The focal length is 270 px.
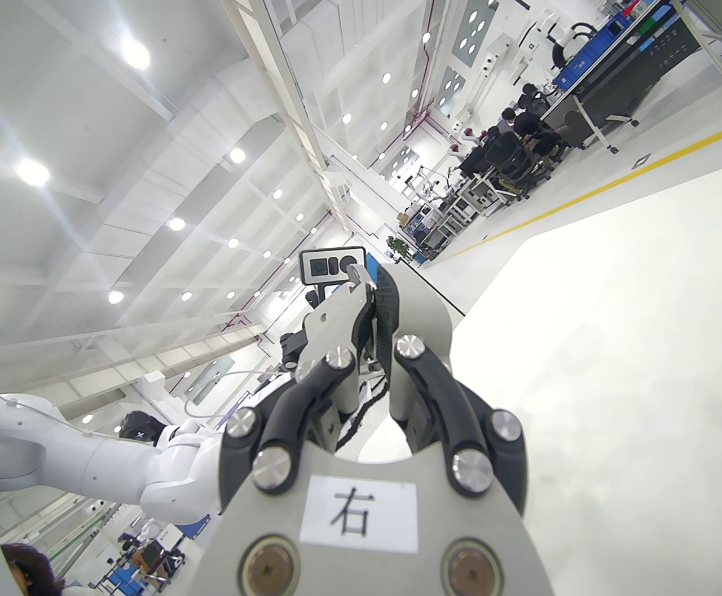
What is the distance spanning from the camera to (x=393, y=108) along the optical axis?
599.0cm

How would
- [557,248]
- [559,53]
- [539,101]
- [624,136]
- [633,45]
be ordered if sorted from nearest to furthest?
1. [557,248]
2. [633,45]
3. [624,136]
4. [559,53]
5. [539,101]

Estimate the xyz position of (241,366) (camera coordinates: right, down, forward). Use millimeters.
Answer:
(-2918, 2019, 6302)

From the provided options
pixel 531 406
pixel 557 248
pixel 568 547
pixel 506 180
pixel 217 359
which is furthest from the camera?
pixel 217 359

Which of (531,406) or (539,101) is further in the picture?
(539,101)

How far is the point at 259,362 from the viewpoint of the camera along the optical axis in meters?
6.392

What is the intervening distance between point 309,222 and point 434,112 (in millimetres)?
3958

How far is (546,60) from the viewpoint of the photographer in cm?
304.5

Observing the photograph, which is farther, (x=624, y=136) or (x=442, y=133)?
(x=442, y=133)

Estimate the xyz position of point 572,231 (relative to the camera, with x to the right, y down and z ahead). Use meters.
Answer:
(0.347, -0.082, 0.432)

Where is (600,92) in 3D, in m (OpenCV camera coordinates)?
(2.157, -1.718, 2.258)

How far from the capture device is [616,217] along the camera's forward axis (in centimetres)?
35.2

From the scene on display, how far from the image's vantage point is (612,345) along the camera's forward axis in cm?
22.7

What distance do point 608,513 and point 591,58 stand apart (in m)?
3.189

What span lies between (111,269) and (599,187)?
5.371 m

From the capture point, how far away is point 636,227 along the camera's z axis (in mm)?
303

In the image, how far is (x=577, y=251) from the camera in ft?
1.245

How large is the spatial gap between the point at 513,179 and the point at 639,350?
4.938 meters

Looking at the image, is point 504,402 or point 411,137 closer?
point 504,402

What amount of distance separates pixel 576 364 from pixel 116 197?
394.7 centimetres

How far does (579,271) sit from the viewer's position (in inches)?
13.68

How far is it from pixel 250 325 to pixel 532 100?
6.949 meters

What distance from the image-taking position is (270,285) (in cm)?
660.9
